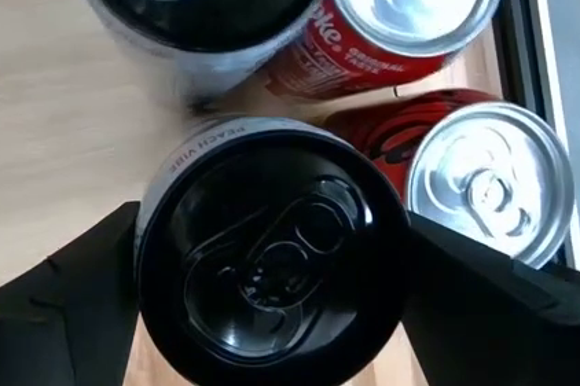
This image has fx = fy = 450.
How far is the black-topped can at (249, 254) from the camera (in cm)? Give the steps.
Real size ≈ 5.3 cm
Edges: (136, 254), (402, 254)
Size in pixels = 402 - 136 = 266 px
Depth = focal length × real size / size in pixels = 450 × 5.3 / 266 = 9.0 cm
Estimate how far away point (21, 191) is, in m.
0.235
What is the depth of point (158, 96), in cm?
24.2
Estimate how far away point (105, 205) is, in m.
0.240
